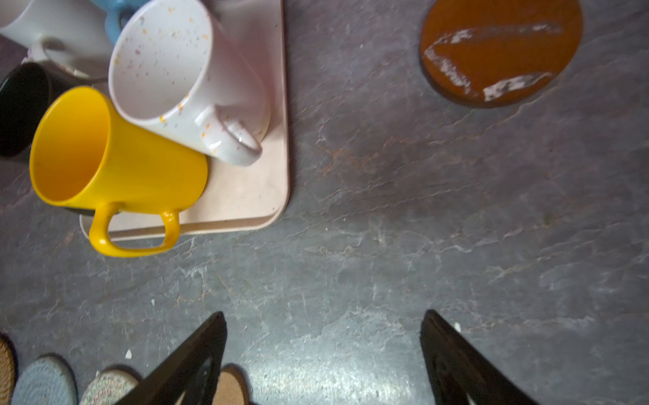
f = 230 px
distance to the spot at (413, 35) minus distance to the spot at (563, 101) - 1.5 inches
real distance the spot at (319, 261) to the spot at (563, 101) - 8.8 inches
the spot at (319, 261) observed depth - 8.0 inches
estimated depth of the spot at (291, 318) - 8.0 inches
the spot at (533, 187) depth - 6.7 inches
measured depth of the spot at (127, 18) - 7.5 inches
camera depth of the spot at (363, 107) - 8.4 inches
